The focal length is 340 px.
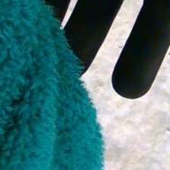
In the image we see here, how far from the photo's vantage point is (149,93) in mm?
639

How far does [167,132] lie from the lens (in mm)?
641

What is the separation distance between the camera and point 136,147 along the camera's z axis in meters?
0.648

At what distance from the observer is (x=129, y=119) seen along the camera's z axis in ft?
2.120

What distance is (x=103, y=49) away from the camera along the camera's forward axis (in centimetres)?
64.2

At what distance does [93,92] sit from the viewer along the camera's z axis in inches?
25.55

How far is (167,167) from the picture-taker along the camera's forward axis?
64.5cm

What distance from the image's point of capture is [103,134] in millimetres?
652

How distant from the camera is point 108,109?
0.648 metres
